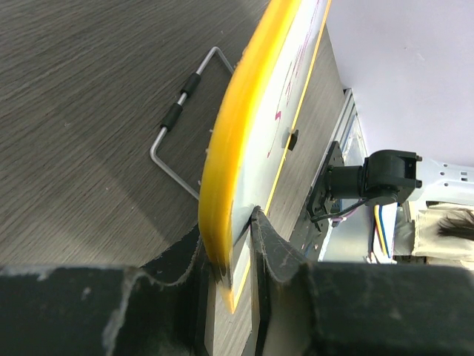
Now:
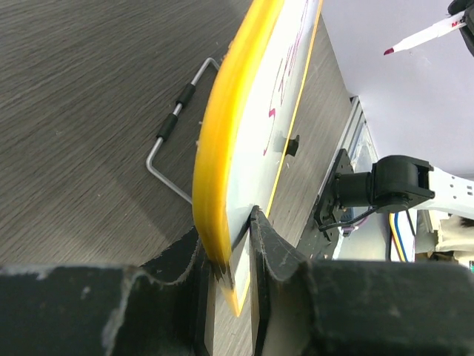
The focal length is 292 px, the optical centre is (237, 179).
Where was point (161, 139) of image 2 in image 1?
[165, 128]
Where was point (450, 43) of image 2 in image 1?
[444, 41]
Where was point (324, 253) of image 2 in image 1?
[315, 243]
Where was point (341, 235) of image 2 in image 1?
[330, 225]
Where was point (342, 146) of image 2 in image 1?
[335, 138]
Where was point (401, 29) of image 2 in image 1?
[398, 24]
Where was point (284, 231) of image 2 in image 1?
[279, 222]
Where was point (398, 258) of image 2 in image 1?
[380, 248]
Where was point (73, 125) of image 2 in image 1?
[82, 116]
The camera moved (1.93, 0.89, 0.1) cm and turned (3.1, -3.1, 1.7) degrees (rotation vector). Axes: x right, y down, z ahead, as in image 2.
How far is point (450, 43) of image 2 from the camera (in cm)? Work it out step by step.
Same point in image 1: (444, 41)
Lens distortion: small
Corrected for the turn = (444, 41) rotated by (-3.1, 3.1, -1.7) degrees = (459, 48)
Disparity in x = 459 - 450 = 9 px, too small to triangulate
Depth by eye ≈ 56.8 cm
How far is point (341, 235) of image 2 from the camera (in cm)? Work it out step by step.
Same point in image 1: (330, 225)
Lens distortion: small
Corrected for the turn = (330, 225) rotated by (-3.1, 3.1, -1.7) degrees = (350, 239)
Disparity in x = 350 - 341 = 9 px, too small to triangulate
Depth by eye ≈ 56.5 cm
